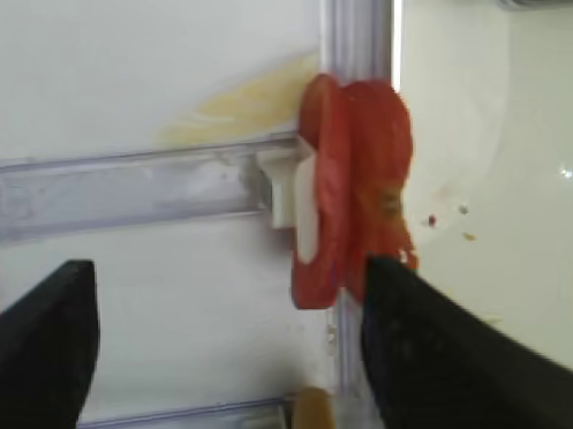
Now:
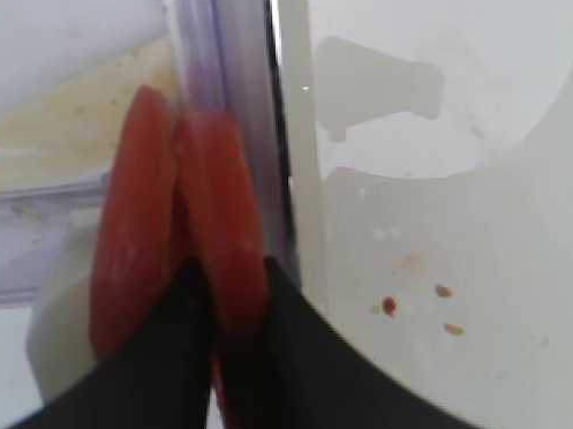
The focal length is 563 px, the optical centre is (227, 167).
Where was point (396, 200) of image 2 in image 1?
[437, 150]
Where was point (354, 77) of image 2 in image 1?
[416, 77]
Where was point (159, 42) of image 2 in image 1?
[313, 56]
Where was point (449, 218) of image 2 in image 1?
[466, 162]
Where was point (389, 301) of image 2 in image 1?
[432, 217]
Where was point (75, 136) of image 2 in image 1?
[257, 110]
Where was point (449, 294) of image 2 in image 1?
[466, 212]
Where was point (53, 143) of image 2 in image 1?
[244, 114]
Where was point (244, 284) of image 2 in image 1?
moved
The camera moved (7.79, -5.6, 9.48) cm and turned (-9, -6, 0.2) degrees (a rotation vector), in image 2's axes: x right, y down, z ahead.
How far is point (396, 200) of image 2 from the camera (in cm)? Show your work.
In image 1: (437, 150)
Lens distortion: small
Corrected for the turn = (437, 150) rotated by (9, 6, -0.2) degrees = (512, 56)
Disparity in y = 56 − 200 = -144 px
Pixels from centre = 56 − 167 = -111 px
Depth = (focal length × move down − pixels from centre × move ahead) ÷ disparity = (563 × (-5.6) − (-111) × 9.48) ÷ (-144) = (-3152.8 − (-1052.28)) ÷ (-144) = -2100.52 ÷ (-144) = 14.6 cm
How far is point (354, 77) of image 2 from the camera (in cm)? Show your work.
In image 1: (416, 77)
Lens distortion: small
Corrected for the turn = (416, 77) rotated by (9, 6, -0.2) degrees = (493, -24)
Disparity in x = 493 − 354 = 139 px
Pixels from centre = 493 − 227 = 266 px
Depth = (focal length × move right − pixels from centre × move ahead) ÷ disparity = (563 × 7.79 − 266 × 9.48) ÷ 139 = (4385.77 − 2521.68) ÷ 139 = 1864.09 ÷ 139 = 13.4 cm
